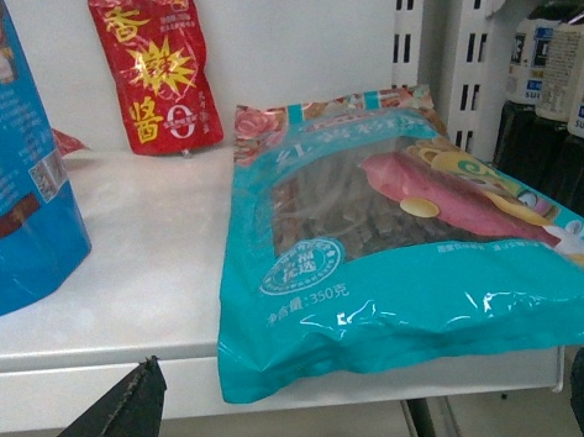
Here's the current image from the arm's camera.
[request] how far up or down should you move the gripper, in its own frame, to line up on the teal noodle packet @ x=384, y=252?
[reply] down 3.8 centimetres
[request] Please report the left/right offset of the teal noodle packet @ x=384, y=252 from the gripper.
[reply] right 2.2 centimetres
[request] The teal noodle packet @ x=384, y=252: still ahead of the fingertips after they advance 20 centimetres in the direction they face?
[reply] nope
